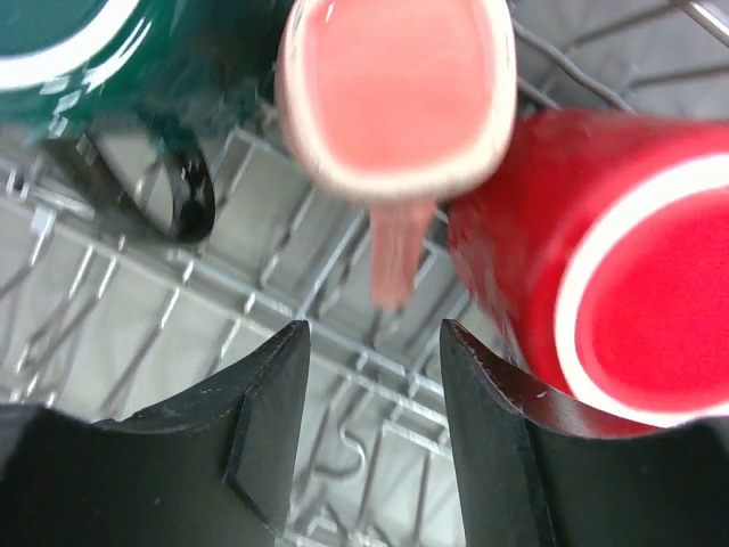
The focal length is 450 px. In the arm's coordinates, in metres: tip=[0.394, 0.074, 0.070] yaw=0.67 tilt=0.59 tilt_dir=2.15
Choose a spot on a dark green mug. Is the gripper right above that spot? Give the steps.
Dark green mug: pixel (68, 47)
Where the gripper would land: (367, 287)
Offset right in the image ≈ -0.055 m
Offset up in the image ≈ 0.077 m
Image right, in the arm's axes = (cos(yaw), sin(yaw)) = (cos(0.67), sin(0.67)) = (0.784, 0.621)
Image up, in the arm's axes = (-sin(yaw), cos(yaw)) = (-0.621, 0.784)
Move = offset right × image right + offset up × image up = -0.055 × (0.784, 0.621) + 0.077 × (-0.621, 0.784) = (-0.091, 0.026) m
Target = tip + move = (0.394, 0.074) + (-0.091, 0.026) = (0.303, 0.100) m
Length of the move = √((-0.091)² + 0.026²) = 0.095 m
Lined up (within 0.02 m)? 0.095 ≥ 0.02, so no
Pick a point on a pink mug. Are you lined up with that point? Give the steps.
Pink mug: pixel (399, 92)
Where the gripper would land: (367, 287)
Offset right in the image ≈ 0.003 m
Offset up in the image ≈ 0.069 m
Image right, in the arm's axes = (cos(yaw), sin(yaw)) = (cos(0.67), sin(0.67)) = (0.784, 0.621)
Image up, in the arm's axes = (-sin(yaw), cos(yaw)) = (-0.621, 0.784)
Move = offset right × image right + offset up × image up = 0.003 × (0.784, 0.621) + 0.069 × (-0.621, 0.784) = (-0.040, 0.056) m
Target = tip + move = (0.394, 0.074) + (-0.040, 0.056) = (0.354, 0.130) m
Length of the move = √((-0.040)² + 0.056²) = 0.069 m
Lined up (within 0.02 m)? 0.069 ≥ 0.02, so no
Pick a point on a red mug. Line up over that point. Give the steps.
Red mug: pixel (615, 286)
Where the gripper would land: (367, 287)
Offset right in the image ≈ 0.051 m
Offset up in the image ≈ 0.029 m
Image right, in the arm's axes = (cos(yaw), sin(yaw)) = (cos(0.67), sin(0.67)) = (0.784, 0.621)
Image up, in the arm's axes = (-sin(yaw), cos(yaw)) = (-0.621, 0.784)
Move = offset right × image right + offset up × image up = 0.051 × (0.784, 0.621) + 0.029 × (-0.621, 0.784) = (0.022, 0.054) m
Target = tip + move = (0.394, 0.074) + (0.022, 0.054) = (0.416, 0.128) m
Length of the move = √(0.022² + 0.054²) = 0.058 m
Lined up before moving (within 0.02 m)? 0.058 ≥ 0.02, so no
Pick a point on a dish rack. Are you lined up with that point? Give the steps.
Dish rack: pixel (229, 296)
Where the gripper would land: (367, 287)
Offset right in the image ≈ -0.060 m
Offset up in the image ≈ -0.003 m
Image right, in the arm's axes = (cos(yaw), sin(yaw)) = (cos(0.67), sin(0.67)) = (0.784, 0.621)
Image up, in the arm's axes = (-sin(yaw), cos(yaw)) = (-0.621, 0.784)
Move = offset right × image right + offset up × image up = -0.060 × (0.784, 0.621) + (-0.003) × (-0.621, 0.784) = (-0.045, -0.040) m
Target = tip + move = (0.394, 0.074) + (-0.045, -0.040) = (0.349, 0.034) m
Length of the move = √((-0.045)² + (-0.040)²) = 0.060 m
Lined up (within 0.02 m)? 0.060 ≥ 0.02, so no
